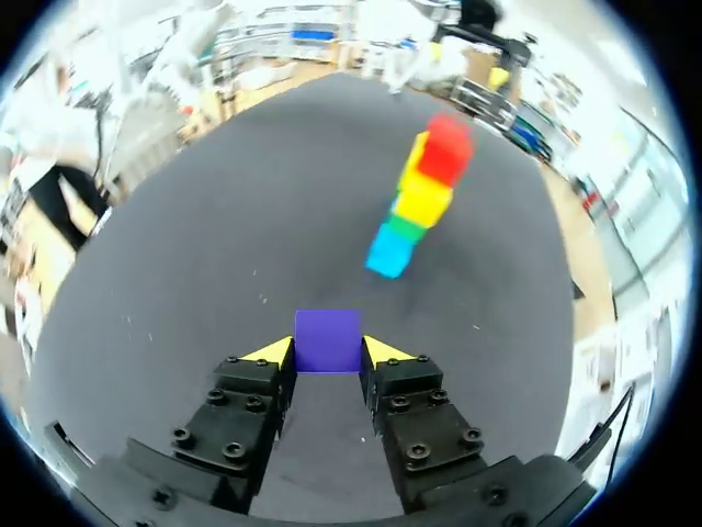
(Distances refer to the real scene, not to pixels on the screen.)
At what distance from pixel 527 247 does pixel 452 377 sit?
234 millimetres

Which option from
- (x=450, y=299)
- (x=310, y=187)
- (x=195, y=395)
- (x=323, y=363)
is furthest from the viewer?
(x=310, y=187)

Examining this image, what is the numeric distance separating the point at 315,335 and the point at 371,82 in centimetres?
67.5

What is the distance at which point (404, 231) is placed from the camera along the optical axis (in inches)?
7.14

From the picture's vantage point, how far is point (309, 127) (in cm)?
33.1

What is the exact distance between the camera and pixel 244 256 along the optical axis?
0.664 feet

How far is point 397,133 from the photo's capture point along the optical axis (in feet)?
1.166

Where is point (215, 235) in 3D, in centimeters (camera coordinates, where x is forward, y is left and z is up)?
(21.0, 12.1, 2.0)

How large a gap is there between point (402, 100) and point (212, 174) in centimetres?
47.4

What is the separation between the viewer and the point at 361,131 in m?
0.341

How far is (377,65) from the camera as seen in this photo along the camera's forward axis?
277.2 centimetres

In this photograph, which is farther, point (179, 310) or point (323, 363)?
point (179, 310)

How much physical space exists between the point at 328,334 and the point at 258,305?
0.289 ft

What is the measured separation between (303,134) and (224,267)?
237 millimetres

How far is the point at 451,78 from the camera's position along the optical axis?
2.606 m

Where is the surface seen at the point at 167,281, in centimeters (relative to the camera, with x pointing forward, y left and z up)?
(17.8, 16.1, -2.5)

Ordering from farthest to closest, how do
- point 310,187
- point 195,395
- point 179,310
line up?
1. point 310,187
2. point 179,310
3. point 195,395

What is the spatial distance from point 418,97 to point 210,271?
654mm

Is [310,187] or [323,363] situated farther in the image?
[310,187]

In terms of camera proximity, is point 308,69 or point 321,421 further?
point 308,69

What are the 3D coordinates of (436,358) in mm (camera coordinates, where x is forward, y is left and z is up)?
(172, -86, -88)

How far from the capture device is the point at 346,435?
13.5cm

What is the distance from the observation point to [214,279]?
18.7 cm
